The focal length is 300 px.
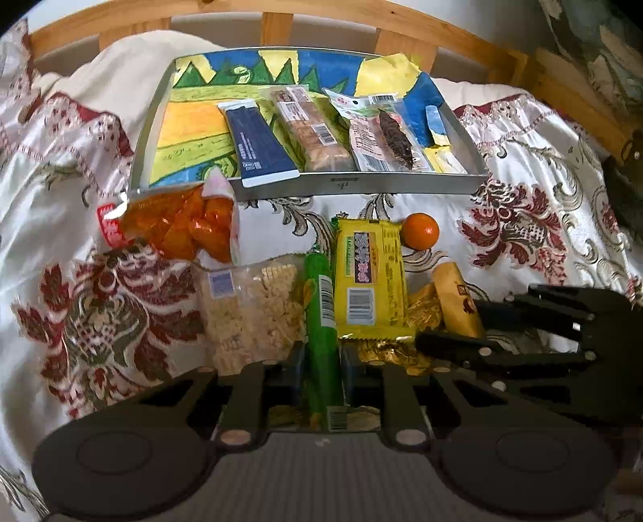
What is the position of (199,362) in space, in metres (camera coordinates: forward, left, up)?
(0.158, 0.073, -0.049)

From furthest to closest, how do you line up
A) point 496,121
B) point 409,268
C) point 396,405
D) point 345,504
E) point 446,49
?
point 446,49, point 496,121, point 409,268, point 396,405, point 345,504

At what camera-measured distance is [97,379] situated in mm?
130

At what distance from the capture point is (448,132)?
313 mm

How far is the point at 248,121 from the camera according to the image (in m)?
0.26

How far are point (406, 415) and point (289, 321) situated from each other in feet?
0.38

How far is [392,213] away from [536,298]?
0.14 meters

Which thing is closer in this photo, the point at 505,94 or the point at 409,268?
the point at 409,268

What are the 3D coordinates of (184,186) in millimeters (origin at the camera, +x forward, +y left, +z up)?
(186, 98, 65)

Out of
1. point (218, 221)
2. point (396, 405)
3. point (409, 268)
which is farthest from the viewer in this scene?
point (409, 268)

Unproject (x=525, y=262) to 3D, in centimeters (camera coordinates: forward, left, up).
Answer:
(21.6, -17.4, 1.5)

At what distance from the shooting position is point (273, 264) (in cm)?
19.4

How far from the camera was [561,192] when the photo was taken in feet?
0.95

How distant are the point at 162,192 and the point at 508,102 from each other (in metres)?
0.49

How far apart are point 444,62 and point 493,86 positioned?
0.335 feet

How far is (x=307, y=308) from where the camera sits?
16.5 centimetres

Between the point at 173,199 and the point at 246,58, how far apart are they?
272mm

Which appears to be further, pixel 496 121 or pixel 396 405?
pixel 496 121

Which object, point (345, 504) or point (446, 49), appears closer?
point (345, 504)

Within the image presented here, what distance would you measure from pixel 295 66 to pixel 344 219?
0.26 meters

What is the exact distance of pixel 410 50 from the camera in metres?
0.38

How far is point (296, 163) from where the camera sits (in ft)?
0.81

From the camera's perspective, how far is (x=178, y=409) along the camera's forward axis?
0.07 m
